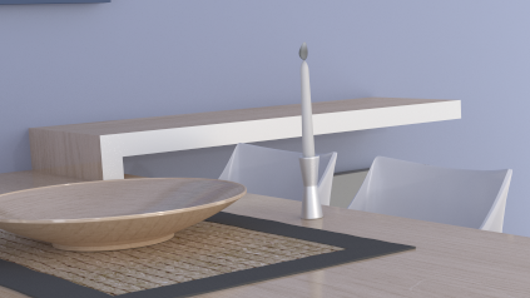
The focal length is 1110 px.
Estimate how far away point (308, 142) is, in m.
2.170
